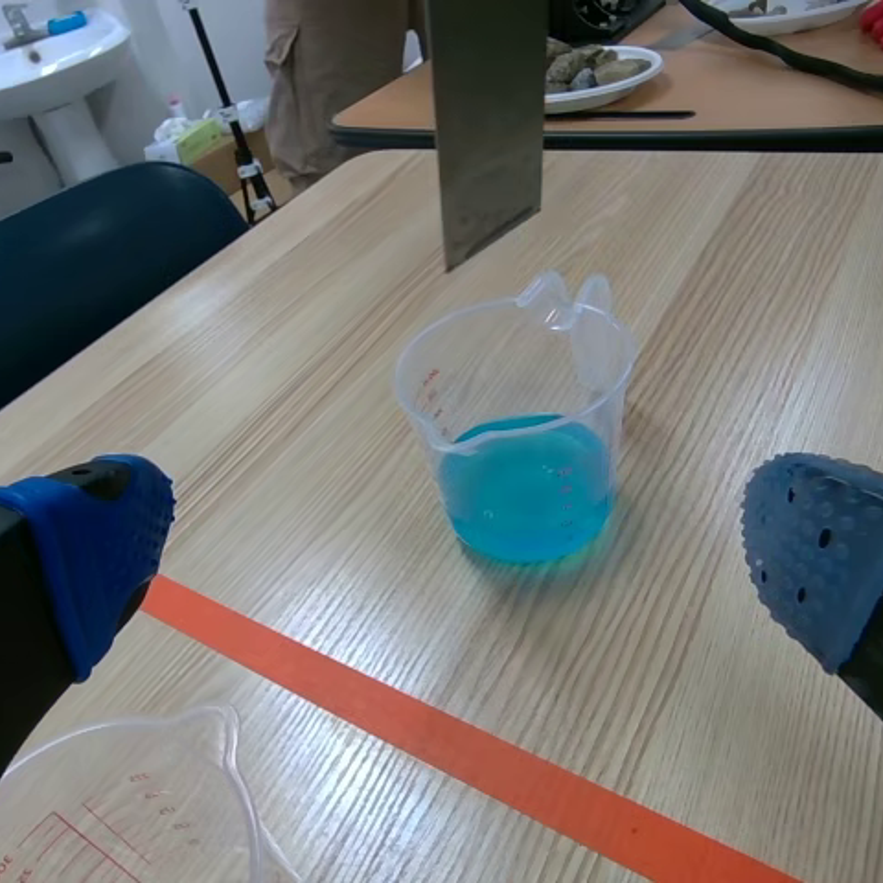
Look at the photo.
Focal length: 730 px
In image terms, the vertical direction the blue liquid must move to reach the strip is down.
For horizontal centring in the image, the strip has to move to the left.
